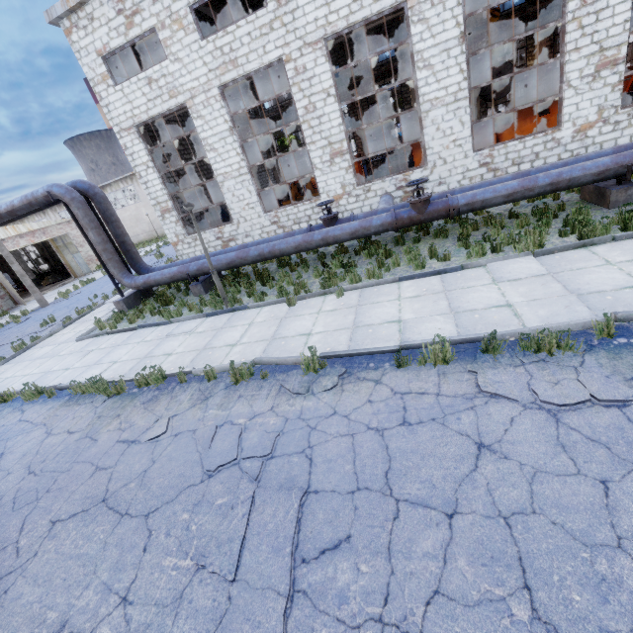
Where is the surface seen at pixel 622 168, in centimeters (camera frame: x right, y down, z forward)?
(754, -364, 780)

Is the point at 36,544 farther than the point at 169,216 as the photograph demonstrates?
No

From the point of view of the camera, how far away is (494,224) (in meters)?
9.29

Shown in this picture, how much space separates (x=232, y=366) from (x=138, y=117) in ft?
45.8

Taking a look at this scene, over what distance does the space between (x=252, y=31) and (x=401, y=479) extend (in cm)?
1501

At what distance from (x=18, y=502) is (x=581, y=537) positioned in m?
7.53

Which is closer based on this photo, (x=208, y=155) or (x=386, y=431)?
(x=386, y=431)

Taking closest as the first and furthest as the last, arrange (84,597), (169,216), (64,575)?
1. (84,597)
2. (64,575)
3. (169,216)

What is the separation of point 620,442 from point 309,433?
11.5 ft

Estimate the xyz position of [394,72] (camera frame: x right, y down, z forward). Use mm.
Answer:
(6106, -19174, 24891)

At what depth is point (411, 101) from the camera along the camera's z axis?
25688mm

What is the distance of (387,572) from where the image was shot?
9.37 ft

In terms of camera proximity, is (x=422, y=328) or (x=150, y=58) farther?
(x=150, y=58)

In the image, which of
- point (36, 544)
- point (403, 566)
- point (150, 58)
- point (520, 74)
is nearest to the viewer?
point (403, 566)

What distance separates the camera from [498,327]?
5.40 m

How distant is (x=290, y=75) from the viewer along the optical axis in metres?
12.0

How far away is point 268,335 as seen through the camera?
25.2 feet

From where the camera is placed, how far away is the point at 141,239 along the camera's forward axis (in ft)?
138

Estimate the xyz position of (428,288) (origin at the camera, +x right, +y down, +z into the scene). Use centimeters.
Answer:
(263, -66, 742)

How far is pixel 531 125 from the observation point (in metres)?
13.5

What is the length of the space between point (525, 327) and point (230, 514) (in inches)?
196

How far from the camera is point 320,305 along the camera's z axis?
8.38 m

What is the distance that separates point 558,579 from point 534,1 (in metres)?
33.8
